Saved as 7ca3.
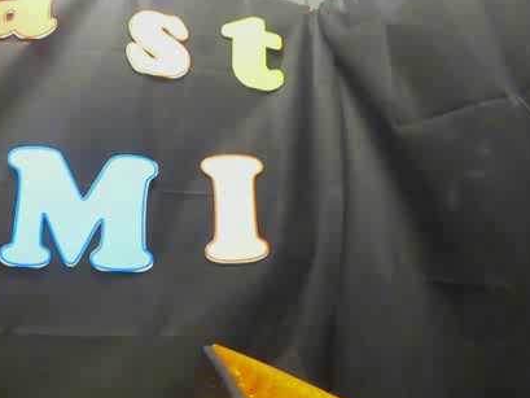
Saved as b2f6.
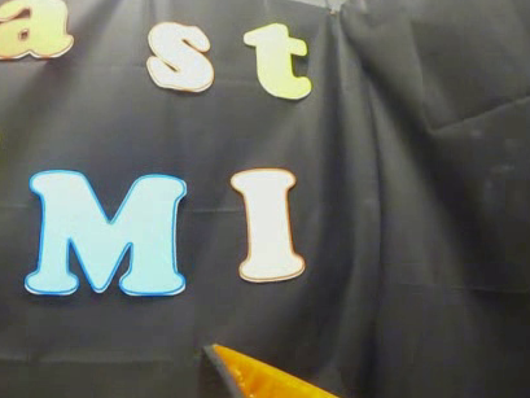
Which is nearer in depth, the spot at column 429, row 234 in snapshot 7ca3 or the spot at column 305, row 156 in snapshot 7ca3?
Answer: The spot at column 429, row 234 in snapshot 7ca3, it seems.
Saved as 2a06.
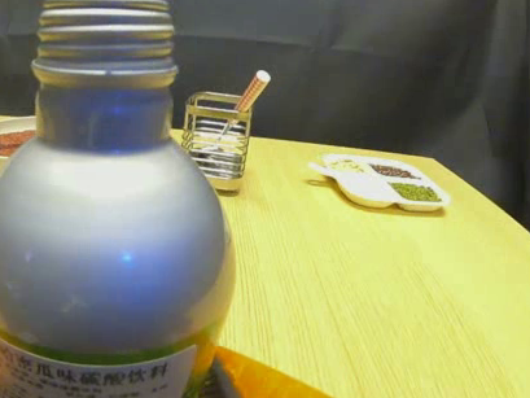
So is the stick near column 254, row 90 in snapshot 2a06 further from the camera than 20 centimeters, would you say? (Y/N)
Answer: Y
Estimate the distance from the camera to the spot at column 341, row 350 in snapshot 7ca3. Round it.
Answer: Looks like 91 centimeters.
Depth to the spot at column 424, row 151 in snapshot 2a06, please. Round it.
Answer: Roughly 80 centimeters.
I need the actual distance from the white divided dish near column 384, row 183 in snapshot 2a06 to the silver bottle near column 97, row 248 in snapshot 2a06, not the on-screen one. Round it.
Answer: About 48 centimeters apart.
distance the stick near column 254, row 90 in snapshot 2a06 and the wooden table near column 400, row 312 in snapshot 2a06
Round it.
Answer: Roughly 24 centimeters in a straight line.
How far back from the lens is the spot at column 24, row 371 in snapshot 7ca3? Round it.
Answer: The camera is 69 centimeters from the spot at column 24, row 371 in snapshot 7ca3.
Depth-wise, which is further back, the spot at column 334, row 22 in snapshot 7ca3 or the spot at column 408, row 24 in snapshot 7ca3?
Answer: My answer is the spot at column 334, row 22 in snapshot 7ca3.
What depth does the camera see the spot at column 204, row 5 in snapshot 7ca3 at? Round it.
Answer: Its depth is about 109 centimeters.
